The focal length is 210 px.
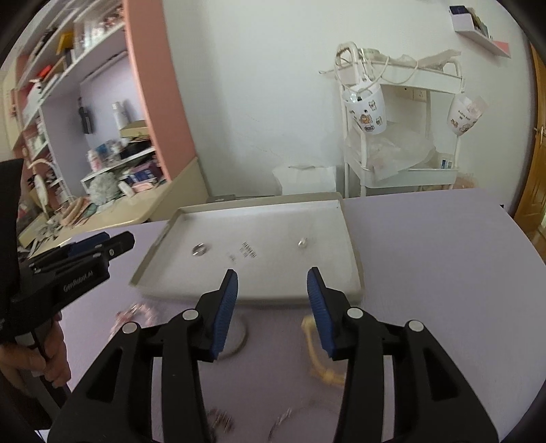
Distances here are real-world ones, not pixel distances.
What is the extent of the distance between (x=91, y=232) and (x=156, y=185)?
261 mm

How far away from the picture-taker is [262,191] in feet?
2.959

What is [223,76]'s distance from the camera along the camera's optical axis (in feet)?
2.004

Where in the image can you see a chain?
(283, 416)

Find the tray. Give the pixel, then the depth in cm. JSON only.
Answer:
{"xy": [353, 262], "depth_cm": 23.1}

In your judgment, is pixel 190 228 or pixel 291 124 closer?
pixel 190 228

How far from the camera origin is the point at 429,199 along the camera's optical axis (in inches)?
12.34

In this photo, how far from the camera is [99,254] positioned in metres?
0.107

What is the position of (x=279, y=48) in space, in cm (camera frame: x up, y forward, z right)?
(59.7, 54.4, 2.7)

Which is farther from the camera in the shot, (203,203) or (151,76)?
(203,203)

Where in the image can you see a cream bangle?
(324, 371)

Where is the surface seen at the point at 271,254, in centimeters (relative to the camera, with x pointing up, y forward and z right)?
(-4.4, 28.1, 0.0)

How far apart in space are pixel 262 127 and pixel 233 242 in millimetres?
572

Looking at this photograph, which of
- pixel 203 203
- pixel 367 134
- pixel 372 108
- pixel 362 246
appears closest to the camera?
pixel 362 246

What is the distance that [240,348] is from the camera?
0.182 meters

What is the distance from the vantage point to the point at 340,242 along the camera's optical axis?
0.272 metres

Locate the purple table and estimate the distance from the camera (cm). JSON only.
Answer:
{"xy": [427, 256], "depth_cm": 22.4}

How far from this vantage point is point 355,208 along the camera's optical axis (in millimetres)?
329

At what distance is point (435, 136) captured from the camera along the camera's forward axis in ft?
2.133

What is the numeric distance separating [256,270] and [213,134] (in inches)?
26.32

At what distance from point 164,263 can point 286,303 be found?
20.6 centimetres
